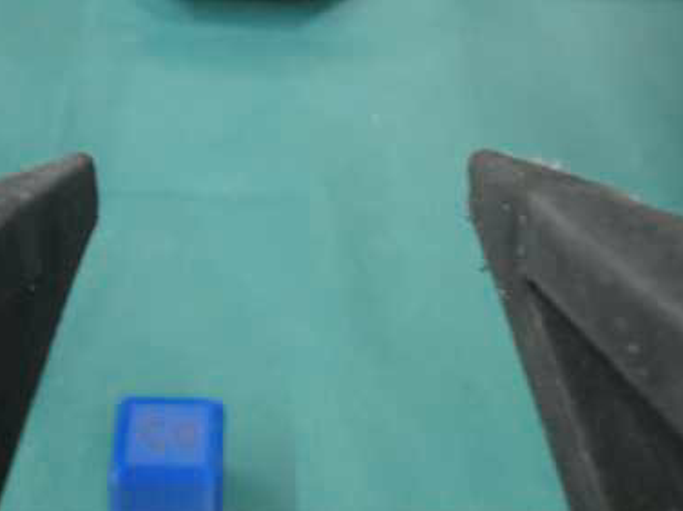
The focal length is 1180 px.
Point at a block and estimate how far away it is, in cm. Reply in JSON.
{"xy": [169, 459], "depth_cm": 38.7}
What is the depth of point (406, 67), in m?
0.697
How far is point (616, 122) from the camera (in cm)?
67.4
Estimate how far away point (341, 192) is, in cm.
60.2
